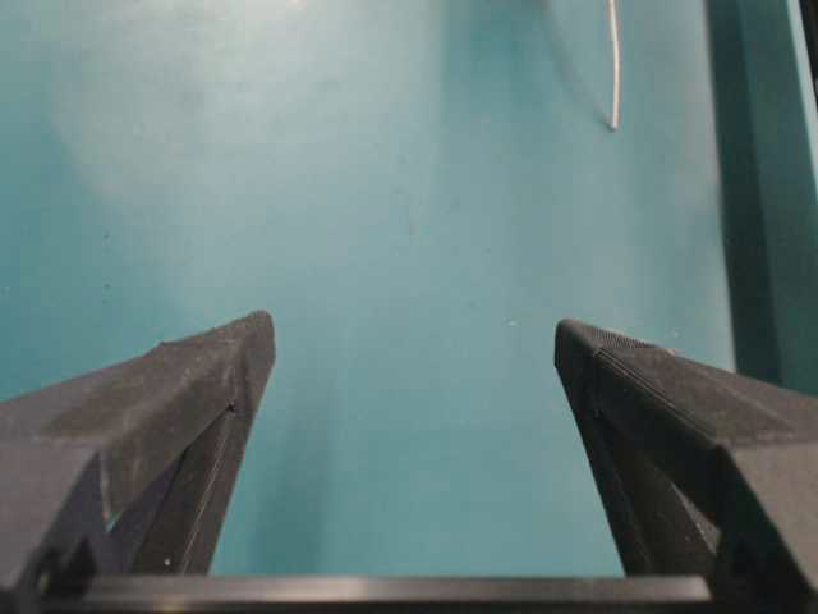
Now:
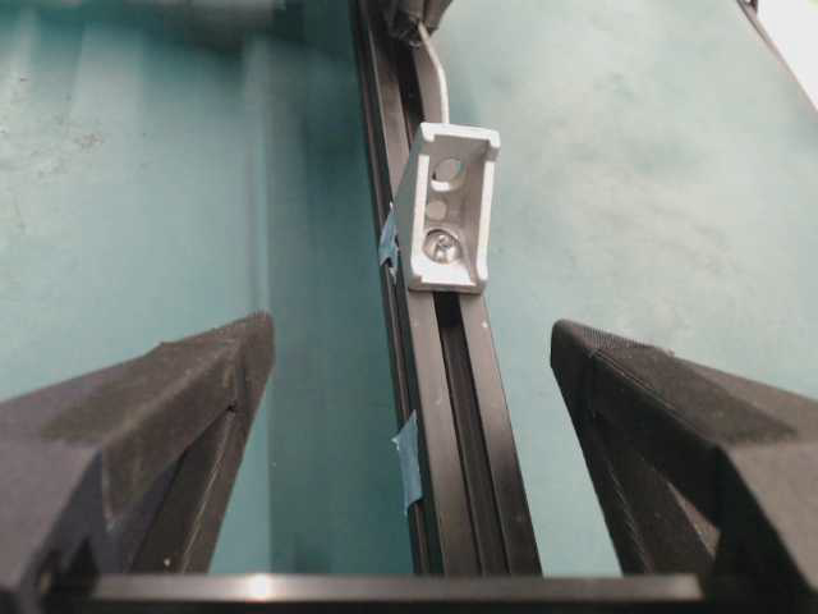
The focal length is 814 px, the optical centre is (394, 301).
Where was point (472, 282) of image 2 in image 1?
out of view
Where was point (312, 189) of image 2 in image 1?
[742, 28]
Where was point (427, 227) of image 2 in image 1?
out of view
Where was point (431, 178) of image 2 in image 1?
out of view
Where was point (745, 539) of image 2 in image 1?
on the gripper
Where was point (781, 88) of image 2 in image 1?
out of view
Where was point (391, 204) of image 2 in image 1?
out of view
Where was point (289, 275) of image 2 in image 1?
[728, 101]
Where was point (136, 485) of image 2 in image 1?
on the gripper
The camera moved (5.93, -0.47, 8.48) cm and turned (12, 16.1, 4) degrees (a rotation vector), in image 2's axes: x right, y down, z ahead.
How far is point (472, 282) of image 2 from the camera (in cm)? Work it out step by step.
In image 1: out of view, so can't triangulate
Depth by eye ≈ 19.0 cm
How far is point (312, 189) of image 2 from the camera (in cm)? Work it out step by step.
In image 1: (742, 28)
Lens distortion: small
With the camera's turn undone = (742, 28) rotated by (-12, -16.1, -4) degrees = (473, 207)
Parallax in x = 473 − 312 = 161 px
Pixels from centre = 473 − 394 = 79 px
Depth = (focal length × move right − pixels from centre × move ahead) / parallax = (814 × 5.93 − 79 × 8.48) / 161 = (4827.02 − 669.92) / 161 = 4157.1 / 161 = 25.8 cm
